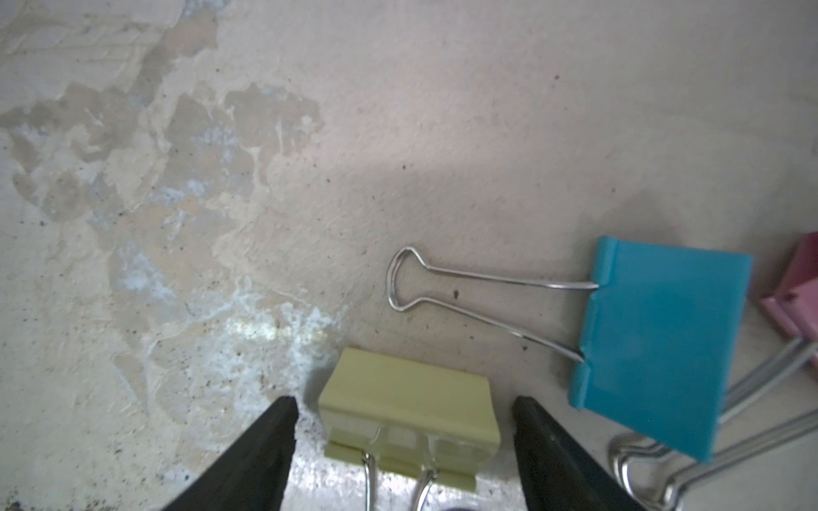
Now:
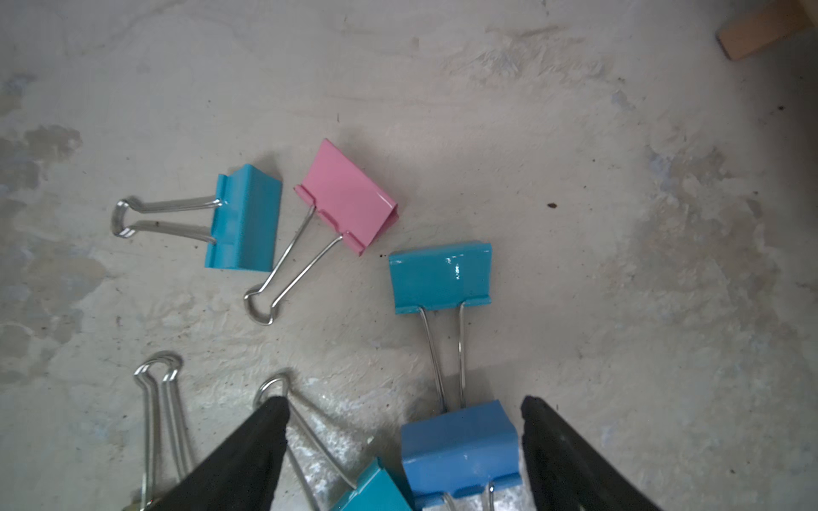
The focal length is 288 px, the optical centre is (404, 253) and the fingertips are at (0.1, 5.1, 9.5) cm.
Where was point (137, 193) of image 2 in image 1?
[423, 236]
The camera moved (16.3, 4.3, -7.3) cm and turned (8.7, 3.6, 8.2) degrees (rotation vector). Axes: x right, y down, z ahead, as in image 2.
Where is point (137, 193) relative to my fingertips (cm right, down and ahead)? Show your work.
In image 1: (423, 236)
Lens distortion: small
With the camera's turn undone = (423, 236) rotated by (-8.7, -3.6, -8.2) degrees = (405, 278)
Disparity in x = 405 - 137 = 268 px
Pixels from centre = 405 - 404 = 1 px
Depth = (focal length × move right - pixels from centre × move ahead) / disparity = (288 × 16.3 - 1 × (-7.3)) / 268 = (4694.4 - (-7.3)) / 268 = 4701.7 / 268 = 17.5 cm
Right of the camera ≈ -16.3 cm
Down from the camera ≈ -3.4 cm
Offset = (right, down, depth) - fingertips = (-16.3, -3.4, 17.5) - (0.1, 5.1, 9.5) = (-16.4, -8.5, 8.0) cm
If I closed now, would that point be between the fingertips? no
